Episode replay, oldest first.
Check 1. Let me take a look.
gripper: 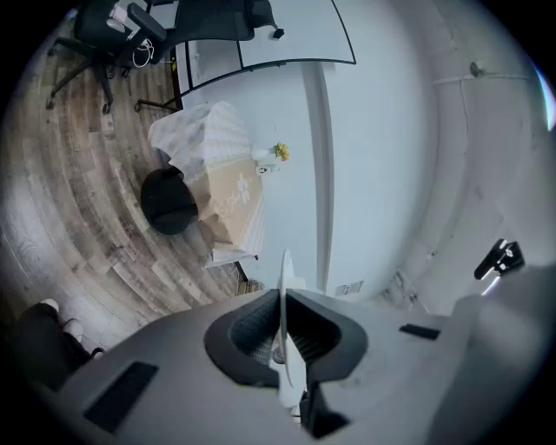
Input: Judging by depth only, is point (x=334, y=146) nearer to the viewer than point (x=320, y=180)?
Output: yes
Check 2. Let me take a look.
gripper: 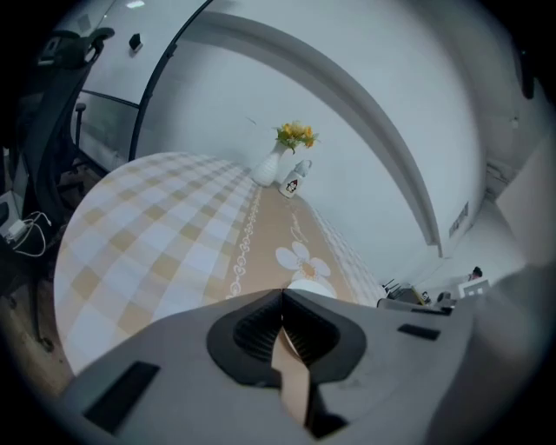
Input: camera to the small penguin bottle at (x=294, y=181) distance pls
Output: approx. 59.2 cm
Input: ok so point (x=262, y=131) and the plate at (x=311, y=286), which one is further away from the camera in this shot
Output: point (x=262, y=131)
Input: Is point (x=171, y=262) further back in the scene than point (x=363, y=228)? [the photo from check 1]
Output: no
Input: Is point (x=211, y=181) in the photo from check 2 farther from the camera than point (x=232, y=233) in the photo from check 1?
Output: no
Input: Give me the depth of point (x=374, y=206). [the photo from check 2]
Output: approx. 84.5 cm
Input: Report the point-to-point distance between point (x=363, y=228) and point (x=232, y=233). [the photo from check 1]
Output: approx. 139.9 cm
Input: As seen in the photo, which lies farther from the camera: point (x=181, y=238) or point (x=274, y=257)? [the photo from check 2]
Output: point (x=274, y=257)
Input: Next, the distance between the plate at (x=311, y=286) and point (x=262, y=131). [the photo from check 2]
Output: approx. 75.1 cm
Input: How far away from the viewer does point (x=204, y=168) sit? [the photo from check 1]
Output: approx. 37.7 cm
